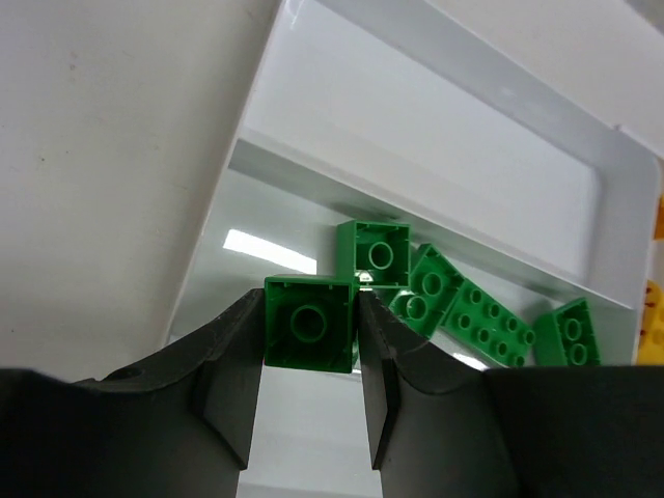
The range from the camera to the point at (x=161, y=379) is 7.1 centimetres.
Relative to the camera, the point at (x=299, y=314) sits at a depth of 14.5 centimetres.
The Euclidean distance from the point at (x=555, y=107) to the point at (x=589, y=227) measures 9.4 centimetres.
The nearer to the camera, of the point at (x=452, y=89) and the point at (x=294, y=402), is the point at (x=294, y=402).
The z-distance from the camera to the point at (x=555, y=107) is 24.6 centimetres.
